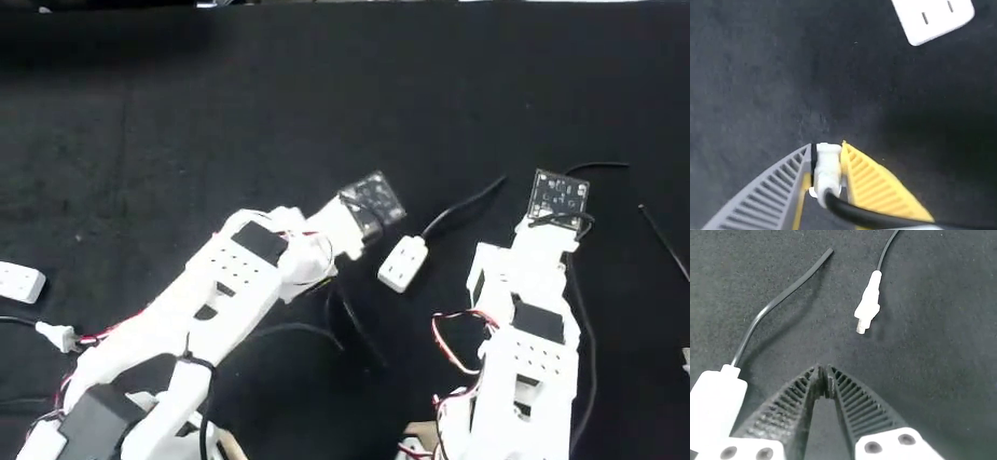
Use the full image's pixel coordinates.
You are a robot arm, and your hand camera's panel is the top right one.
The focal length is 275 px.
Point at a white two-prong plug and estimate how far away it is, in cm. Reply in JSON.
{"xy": [826, 171], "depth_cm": 11.8}
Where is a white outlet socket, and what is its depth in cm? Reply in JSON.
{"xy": [927, 2], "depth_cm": 13.0}
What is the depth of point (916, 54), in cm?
15.2
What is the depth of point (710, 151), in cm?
18.4
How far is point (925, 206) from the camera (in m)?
0.16
